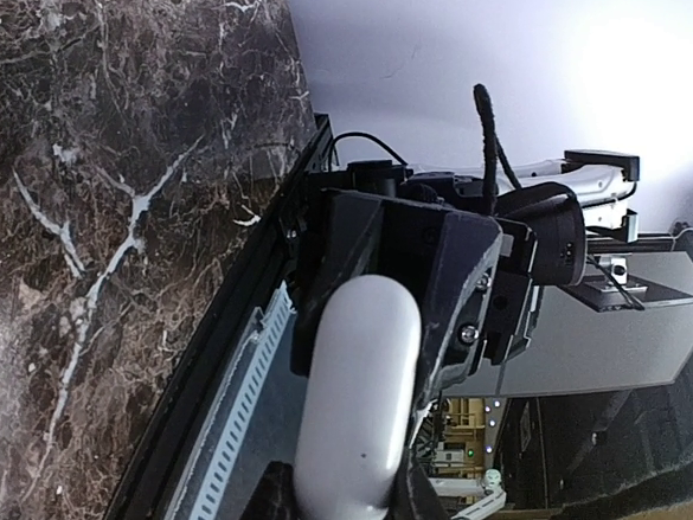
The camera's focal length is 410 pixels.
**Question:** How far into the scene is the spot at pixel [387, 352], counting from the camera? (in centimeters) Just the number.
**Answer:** 8.4

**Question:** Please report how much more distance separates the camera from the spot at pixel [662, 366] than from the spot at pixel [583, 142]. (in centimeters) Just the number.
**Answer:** 58.1

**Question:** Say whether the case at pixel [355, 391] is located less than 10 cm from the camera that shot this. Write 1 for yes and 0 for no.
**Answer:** 1

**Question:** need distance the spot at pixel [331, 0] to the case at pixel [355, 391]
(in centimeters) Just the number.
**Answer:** 64.3

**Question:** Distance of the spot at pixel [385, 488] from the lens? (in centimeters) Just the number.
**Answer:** 7.6

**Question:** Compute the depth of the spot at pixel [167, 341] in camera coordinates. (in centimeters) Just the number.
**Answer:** 27.0

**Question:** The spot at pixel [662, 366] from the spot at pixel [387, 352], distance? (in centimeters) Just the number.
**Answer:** 169.9

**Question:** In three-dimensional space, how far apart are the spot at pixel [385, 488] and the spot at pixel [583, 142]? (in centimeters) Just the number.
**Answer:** 73.4

